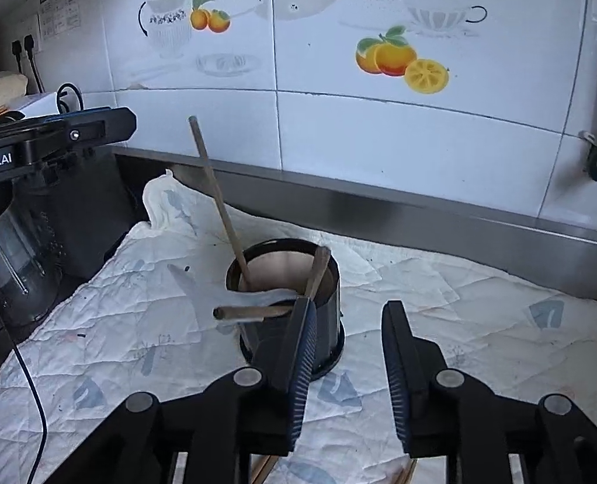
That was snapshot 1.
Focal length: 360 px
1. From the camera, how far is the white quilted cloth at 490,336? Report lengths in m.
0.365
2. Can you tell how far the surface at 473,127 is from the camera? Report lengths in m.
0.334
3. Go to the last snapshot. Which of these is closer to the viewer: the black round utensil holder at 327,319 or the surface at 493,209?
black round utensil holder at 327,319
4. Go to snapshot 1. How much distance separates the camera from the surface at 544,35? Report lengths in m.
0.239
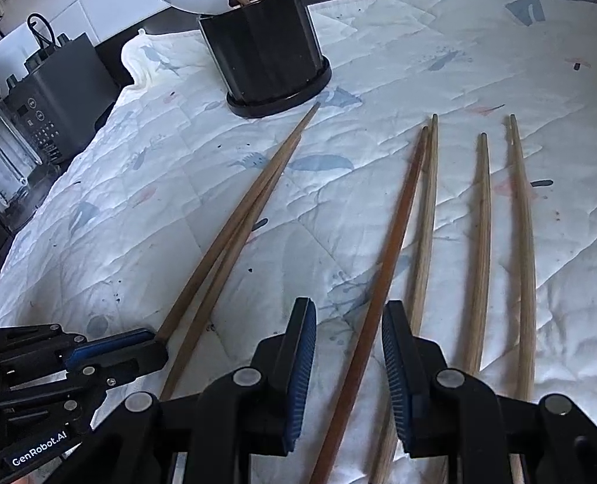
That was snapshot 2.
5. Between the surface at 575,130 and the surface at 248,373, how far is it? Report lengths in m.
0.262
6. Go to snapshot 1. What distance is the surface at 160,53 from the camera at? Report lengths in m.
0.444
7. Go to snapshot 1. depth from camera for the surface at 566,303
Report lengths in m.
0.340
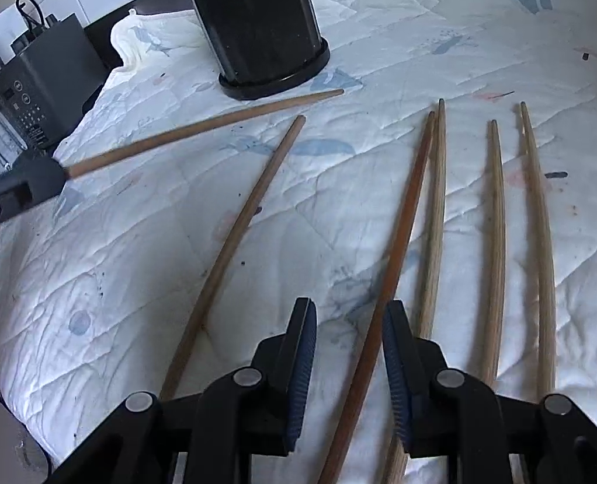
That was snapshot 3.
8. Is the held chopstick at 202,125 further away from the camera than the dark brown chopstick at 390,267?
Yes.
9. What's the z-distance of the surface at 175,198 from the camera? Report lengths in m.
0.253
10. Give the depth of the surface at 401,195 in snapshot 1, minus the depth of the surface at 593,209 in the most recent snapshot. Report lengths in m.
0.268
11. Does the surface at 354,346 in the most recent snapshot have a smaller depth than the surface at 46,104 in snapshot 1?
Yes.
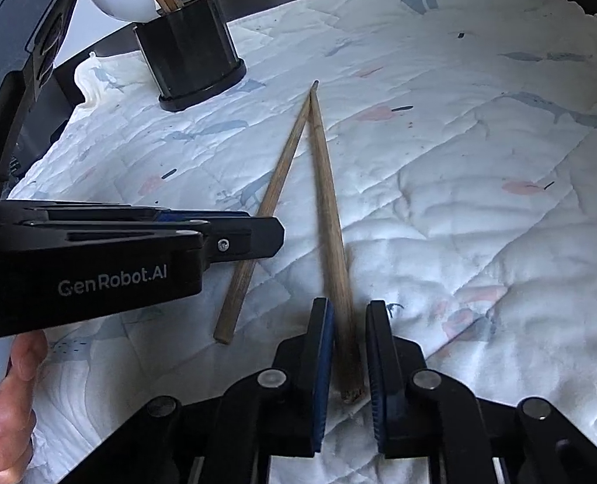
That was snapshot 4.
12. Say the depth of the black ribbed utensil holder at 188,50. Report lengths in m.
0.333
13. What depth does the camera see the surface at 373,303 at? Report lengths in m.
0.120
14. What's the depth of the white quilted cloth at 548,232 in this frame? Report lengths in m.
0.129
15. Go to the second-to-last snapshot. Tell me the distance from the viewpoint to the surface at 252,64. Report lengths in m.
0.288
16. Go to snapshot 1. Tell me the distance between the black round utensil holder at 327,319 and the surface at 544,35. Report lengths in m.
0.346
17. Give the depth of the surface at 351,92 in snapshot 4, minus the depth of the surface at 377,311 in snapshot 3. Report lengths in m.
0.118
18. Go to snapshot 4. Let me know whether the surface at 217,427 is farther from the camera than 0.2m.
No.
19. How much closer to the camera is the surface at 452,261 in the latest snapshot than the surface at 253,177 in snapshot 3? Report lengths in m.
0.101
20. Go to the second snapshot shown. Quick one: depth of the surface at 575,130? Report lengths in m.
0.192
